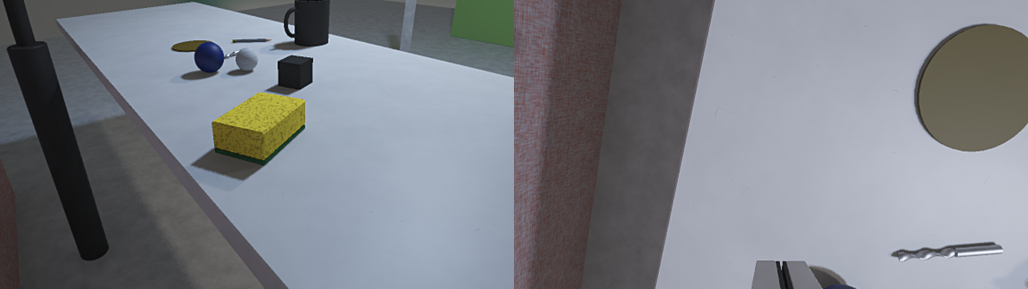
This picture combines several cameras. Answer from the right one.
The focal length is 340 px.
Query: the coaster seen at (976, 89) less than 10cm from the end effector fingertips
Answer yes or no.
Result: No
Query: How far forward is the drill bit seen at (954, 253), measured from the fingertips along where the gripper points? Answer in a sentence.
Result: The approach depth from the fingertips to the drill bit seen at (954, 253) is about 16.6cm.
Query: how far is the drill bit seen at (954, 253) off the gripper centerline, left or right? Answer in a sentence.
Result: The left/right displacement of the drill bit seen at (954, 253) relative to the tool tip is 17.1cm right.
